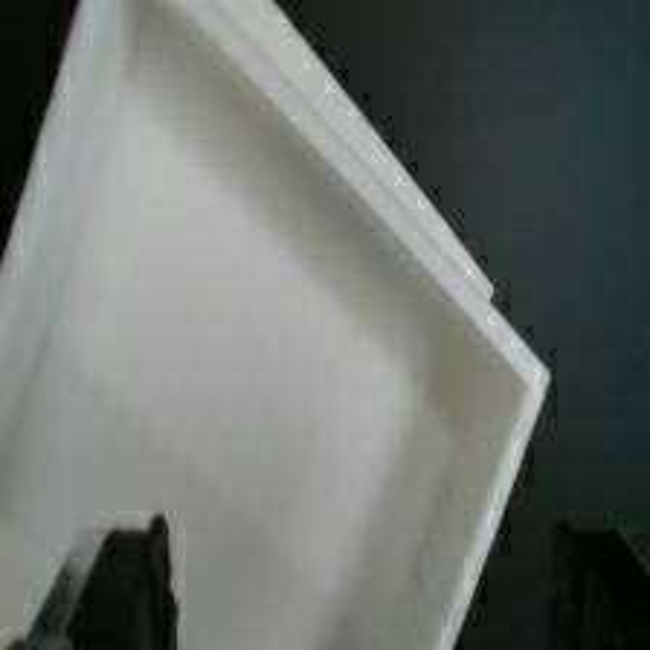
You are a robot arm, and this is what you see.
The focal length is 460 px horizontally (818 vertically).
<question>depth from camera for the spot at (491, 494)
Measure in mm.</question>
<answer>124 millimeters</answer>
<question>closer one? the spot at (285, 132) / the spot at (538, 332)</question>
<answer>the spot at (285, 132)</answer>
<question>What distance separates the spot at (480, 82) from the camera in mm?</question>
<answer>231 millimeters</answer>
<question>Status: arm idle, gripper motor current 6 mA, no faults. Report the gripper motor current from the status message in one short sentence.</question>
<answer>The gripper motor current is 6 mA.</answer>
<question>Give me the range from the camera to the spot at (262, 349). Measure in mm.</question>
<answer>160 millimeters</answer>
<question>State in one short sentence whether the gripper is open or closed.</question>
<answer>The gripper is open.</answer>
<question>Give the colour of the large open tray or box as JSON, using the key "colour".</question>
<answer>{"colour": "white"}</answer>
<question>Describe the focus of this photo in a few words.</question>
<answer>Soft and slightly blurry.</answer>
